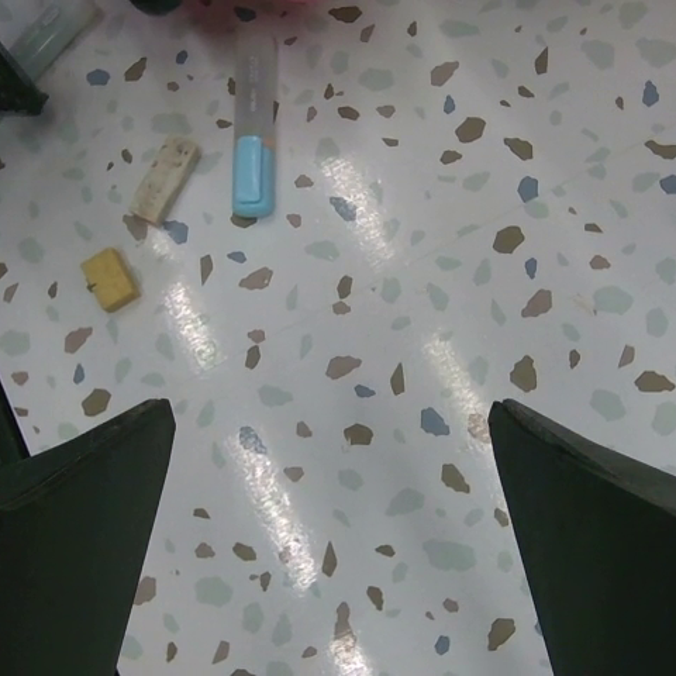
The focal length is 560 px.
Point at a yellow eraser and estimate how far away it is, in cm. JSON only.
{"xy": [107, 275], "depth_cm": 32.4}
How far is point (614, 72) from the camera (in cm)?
32.5
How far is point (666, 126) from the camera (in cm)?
31.8
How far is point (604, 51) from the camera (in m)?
0.327
